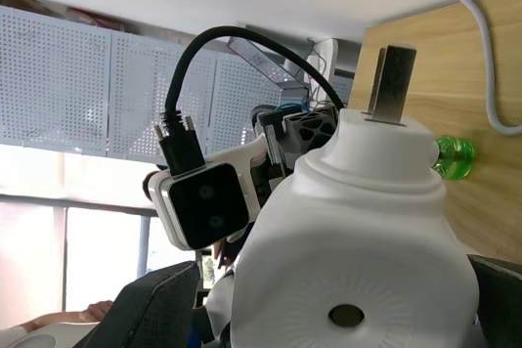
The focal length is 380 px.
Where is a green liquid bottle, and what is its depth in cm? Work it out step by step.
Location: (457, 152)
Edges: (451, 179), (456, 138)
Apparent size = sqrt((456 - 451)^2 + (179 - 138)^2) = 41 px
True size ≈ 4.1 cm
Distance from the camera = focal length * true size / apparent size = 380 * 4.1 / 41 = 38.0 cm
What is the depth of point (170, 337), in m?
0.082
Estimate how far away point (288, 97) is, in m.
1.087
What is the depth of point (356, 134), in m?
0.082
